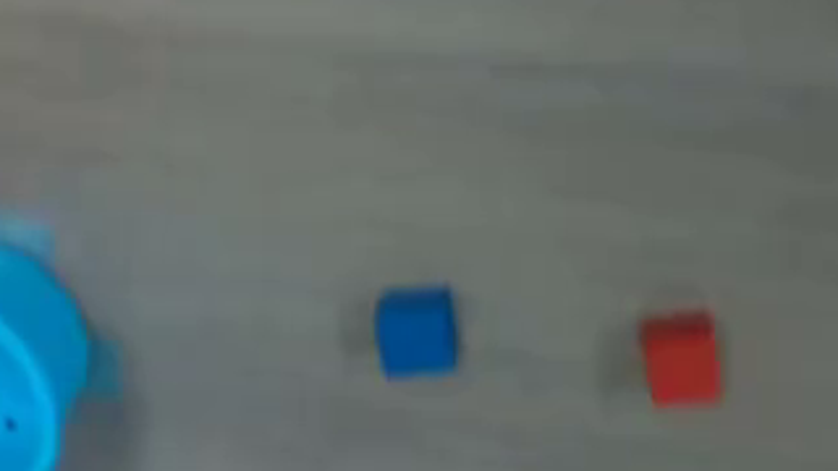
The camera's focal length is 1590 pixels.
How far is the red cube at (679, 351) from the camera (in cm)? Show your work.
Real size ≈ 3.5 cm
Edge pixels: (675, 314), (686, 405)
Size in pixels = √((686 - 675)² + (405 - 314)²) = 92 px
Distance from the camera = focal length × real size / size in pixels = 1590 × 3.5 / 92 = 60.5 cm
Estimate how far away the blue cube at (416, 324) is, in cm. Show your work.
Real size ≈ 3.3 cm
Edge pixels: (416, 289), (416, 375)
Size in pixels = 375 - 289 = 86 px
Distance from the camera = focal length × real size / size in pixels = 1590 × 3.3 / 86 = 61.0 cm
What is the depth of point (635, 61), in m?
0.56
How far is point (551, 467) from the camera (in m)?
0.62
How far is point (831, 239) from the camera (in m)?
0.58
